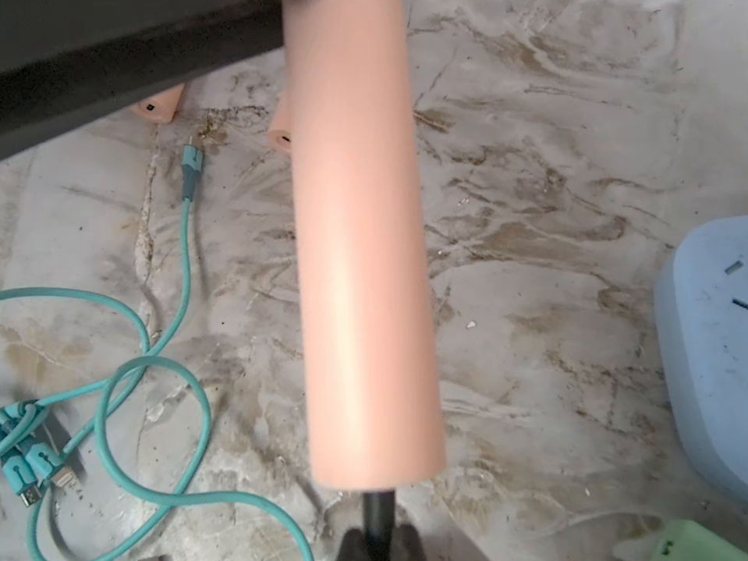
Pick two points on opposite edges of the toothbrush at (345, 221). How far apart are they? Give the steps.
Actual size ≈ 2.4 cm
Edges: (296, 226), (422, 215)
Apparent size = √((422 − 296)² + (226 − 215)²) = 126 px
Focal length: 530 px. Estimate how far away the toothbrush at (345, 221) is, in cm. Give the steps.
Depth = focal length × actual size / apparent size = 530 × 2.4 / 126 = 10.1 cm
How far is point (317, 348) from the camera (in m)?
0.095
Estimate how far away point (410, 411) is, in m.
0.093
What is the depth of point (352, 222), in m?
0.094
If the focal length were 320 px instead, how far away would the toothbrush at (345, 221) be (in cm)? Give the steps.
Depth = focal length × actual size / apparent size = 320 × 2.4 / 126 = 6.1 cm
